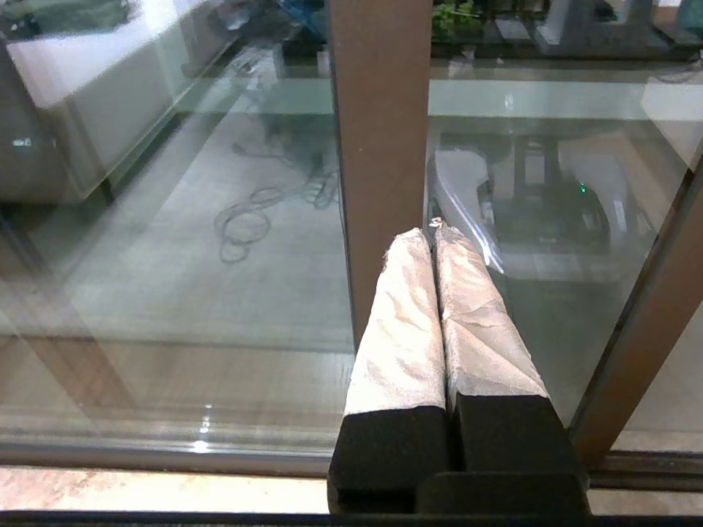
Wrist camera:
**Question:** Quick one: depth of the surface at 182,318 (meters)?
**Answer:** The depth is 0.718 meters.

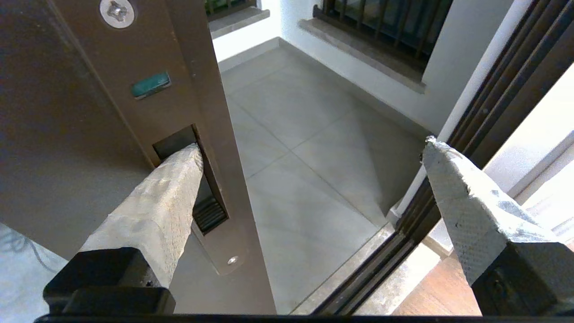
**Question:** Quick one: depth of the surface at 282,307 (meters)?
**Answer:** The depth is 1.143 meters.

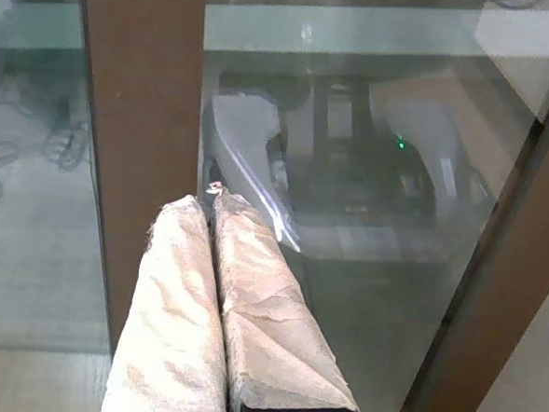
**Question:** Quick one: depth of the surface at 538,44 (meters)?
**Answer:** The depth is 0.537 meters.

